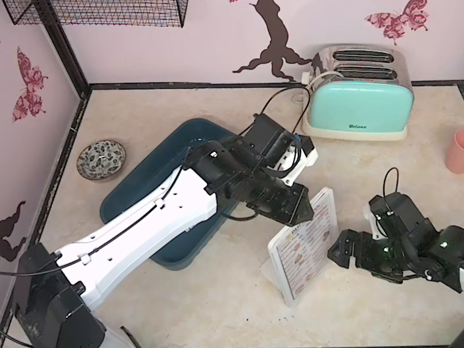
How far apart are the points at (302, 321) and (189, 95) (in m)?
0.695
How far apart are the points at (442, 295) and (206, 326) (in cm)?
48.9
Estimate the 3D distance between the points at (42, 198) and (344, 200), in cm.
76.0
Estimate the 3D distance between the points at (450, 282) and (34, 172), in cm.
89.7
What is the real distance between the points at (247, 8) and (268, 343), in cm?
79.2
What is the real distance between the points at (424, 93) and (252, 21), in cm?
55.9
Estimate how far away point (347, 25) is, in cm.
114.3
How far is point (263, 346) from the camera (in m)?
0.795
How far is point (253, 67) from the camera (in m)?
1.232
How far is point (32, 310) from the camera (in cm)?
44.8
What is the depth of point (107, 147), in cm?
104.3
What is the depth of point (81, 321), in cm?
41.3
